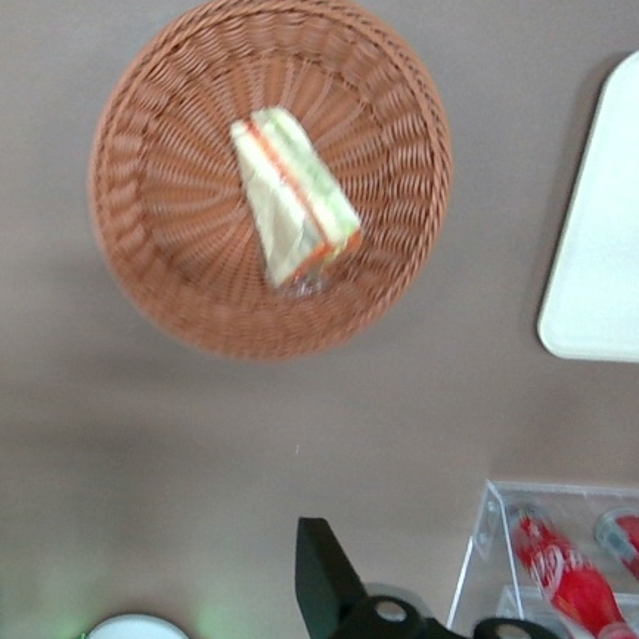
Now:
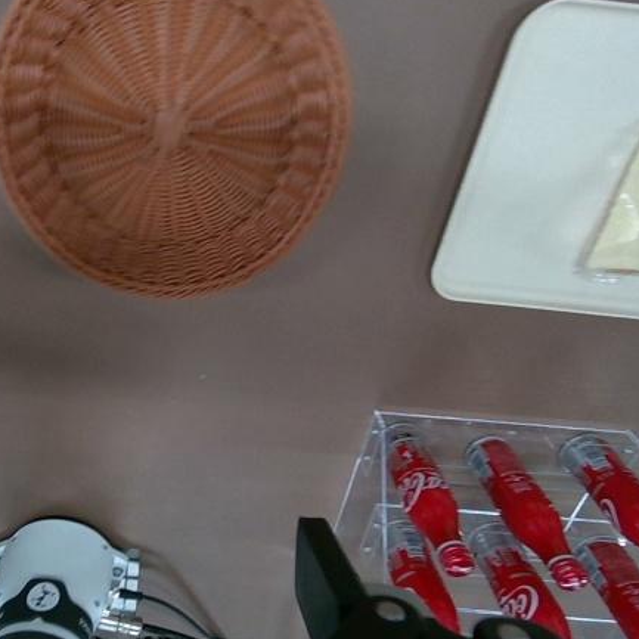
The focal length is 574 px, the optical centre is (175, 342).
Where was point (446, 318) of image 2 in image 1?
[559, 377]
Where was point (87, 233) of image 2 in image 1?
[182, 297]
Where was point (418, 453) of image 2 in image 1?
[547, 530]
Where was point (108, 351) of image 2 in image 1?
[197, 424]
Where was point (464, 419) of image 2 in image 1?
[589, 490]
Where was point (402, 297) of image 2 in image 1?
[508, 354]
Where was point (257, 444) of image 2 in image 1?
[357, 525]
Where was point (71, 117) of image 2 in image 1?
[167, 184]
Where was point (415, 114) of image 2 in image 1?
[510, 165]
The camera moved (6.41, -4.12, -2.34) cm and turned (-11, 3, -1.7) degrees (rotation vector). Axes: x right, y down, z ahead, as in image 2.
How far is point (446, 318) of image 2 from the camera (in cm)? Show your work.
In image 1: (559, 377)
Lens distortion: small
Corrected for the turn = (559, 377) rotated by (11, -3, 1.7) degrees = (519, 278)
Disparity in x = 519 - 446 = 73 px
Pixels from centre = 519 - 175 = 344 px
Depth = (focal length · move right - pixels from centre · move ahead) / disparity = (574 · 6.41 - 344 · (-2.34)) / 73 = (3679.34 - (-804.96)) / 73 = 4484.3 / 73 = 61.4 cm
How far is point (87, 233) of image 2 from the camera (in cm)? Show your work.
In image 1: (182, 297)
Lens distortion: small
Corrected for the turn = (182, 297) rotated by (11, -3, 1.7) degrees = (155, 183)
Disparity in x = 155 - 87 = 68 px
Pixels from centre = 155 - 175 = -20 px
Depth = (focal length · move right - pixels from centre · move ahead) / disparity = (574 · 6.41 - (-20) · (-2.34)) / 68 = (3679.34 - 46.8) / 68 = 3632.54 / 68 = 53.4 cm
